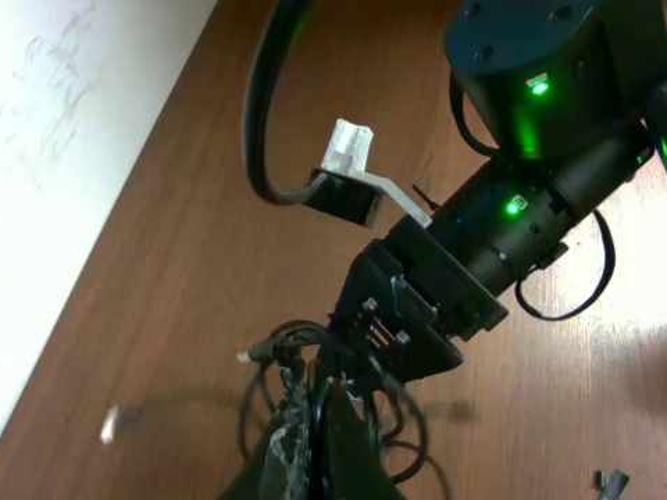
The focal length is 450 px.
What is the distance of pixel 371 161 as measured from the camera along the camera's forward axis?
1.980ft

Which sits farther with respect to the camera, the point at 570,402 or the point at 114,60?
the point at 114,60

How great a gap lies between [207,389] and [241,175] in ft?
0.94

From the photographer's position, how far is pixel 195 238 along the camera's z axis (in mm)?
575

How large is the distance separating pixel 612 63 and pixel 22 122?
52.7 cm

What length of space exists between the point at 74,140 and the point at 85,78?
0.259 ft

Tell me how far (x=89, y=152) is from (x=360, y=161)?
1.494 feet

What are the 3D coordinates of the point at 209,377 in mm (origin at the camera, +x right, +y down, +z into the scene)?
(-135, 138, 485)

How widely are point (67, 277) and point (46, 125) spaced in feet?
0.60

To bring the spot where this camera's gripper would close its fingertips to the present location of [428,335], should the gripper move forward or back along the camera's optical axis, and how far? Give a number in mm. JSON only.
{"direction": "forward", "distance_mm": 106}

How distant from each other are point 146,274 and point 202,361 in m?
0.14

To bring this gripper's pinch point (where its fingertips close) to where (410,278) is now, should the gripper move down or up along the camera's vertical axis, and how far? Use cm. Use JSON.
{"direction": "up", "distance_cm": 2.0}

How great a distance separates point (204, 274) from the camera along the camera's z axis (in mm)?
548

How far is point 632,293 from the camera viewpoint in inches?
18.91

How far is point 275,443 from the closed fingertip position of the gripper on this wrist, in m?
0.03

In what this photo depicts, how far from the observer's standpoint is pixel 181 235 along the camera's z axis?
58.0 centimetres

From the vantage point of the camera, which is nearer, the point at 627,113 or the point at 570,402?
the point at 627,113

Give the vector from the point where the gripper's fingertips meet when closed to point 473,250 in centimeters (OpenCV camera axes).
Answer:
(7.2, -3.3, 12.9)

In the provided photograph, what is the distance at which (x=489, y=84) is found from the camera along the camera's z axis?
6.70 inches

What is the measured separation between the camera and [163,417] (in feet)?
1.54

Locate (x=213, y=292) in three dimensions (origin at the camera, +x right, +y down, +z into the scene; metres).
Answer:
(-0.144, 0.051, 0.535)

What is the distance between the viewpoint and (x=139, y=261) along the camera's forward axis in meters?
0.57

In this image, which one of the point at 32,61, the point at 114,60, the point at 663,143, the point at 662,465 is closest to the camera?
the point at 663,143

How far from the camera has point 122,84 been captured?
60.9cm

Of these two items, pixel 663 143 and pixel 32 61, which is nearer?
pixel 663 143

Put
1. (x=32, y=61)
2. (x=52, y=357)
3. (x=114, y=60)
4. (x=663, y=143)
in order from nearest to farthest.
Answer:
(x=663, y=143) → (x=32, y=61) → (x=52, y=357) → (x=114, y=60)

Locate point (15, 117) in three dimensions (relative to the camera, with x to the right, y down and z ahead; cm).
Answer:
(-33.0, -13.8, 45.7)
